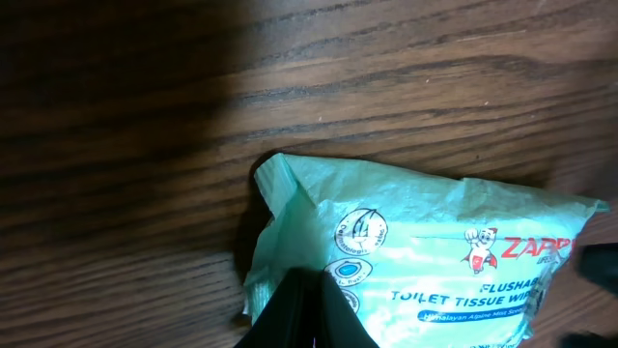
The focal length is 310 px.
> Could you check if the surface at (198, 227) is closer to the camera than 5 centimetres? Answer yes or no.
No.
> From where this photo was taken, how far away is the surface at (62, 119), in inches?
2.6 inches.
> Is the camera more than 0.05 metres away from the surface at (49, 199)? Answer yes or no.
Yes.
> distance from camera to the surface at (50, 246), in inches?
3.0 inches.
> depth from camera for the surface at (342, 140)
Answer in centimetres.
8.9 centimetres.
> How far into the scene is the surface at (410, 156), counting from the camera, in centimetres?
9.9 centimetres.
